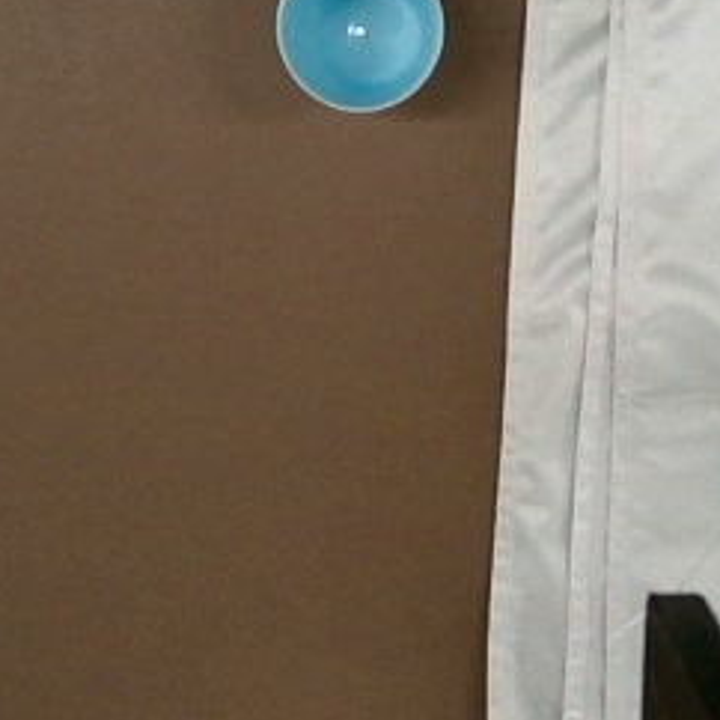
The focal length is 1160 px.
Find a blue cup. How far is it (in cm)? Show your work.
Pixel: (361, 16)
Endpoints: (278, 28), (441, 28)
Apparent size = 441 - 278 = 163 px
True size ≈ 8.0 cm
Distance from the camera = focal length × true size / apparent size = 1160 × 8.0 / 163 = 56.9 cm
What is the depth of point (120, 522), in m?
0.644
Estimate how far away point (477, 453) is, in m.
0.629
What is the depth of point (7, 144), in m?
0.625
